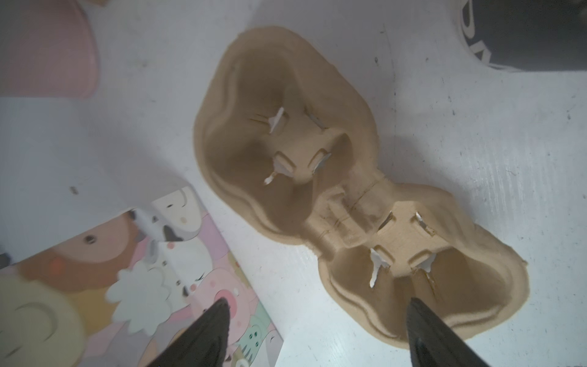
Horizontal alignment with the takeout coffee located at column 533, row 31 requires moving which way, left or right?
Right, I think.
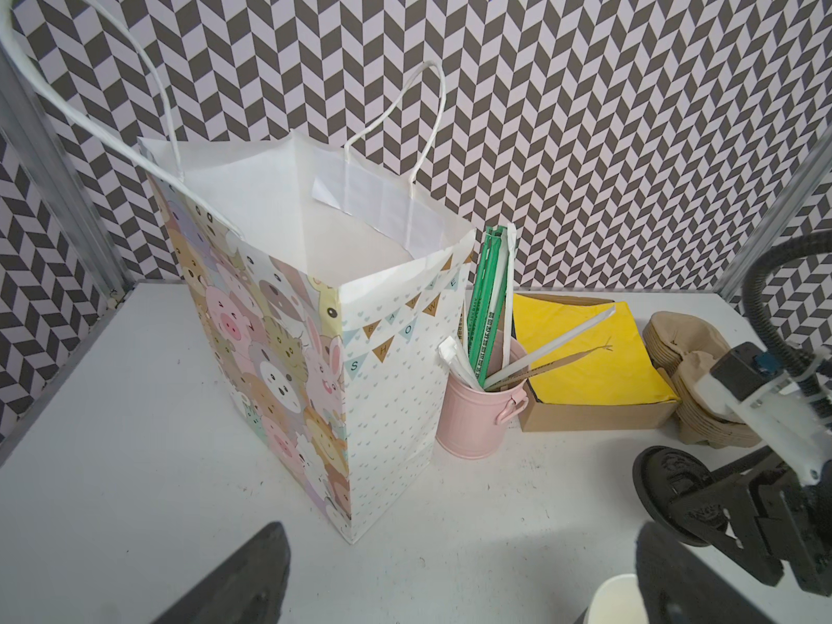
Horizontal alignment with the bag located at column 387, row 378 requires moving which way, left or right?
Left, I think.
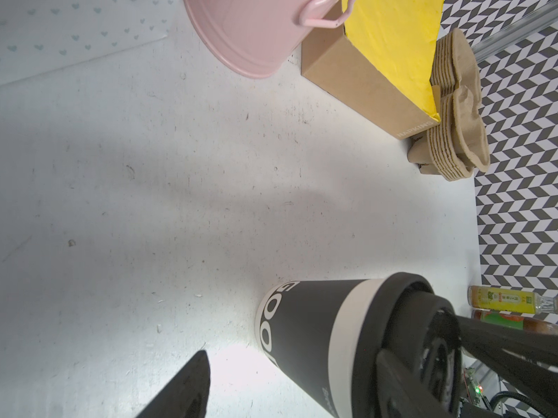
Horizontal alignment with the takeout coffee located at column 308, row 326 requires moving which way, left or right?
Right, I think.
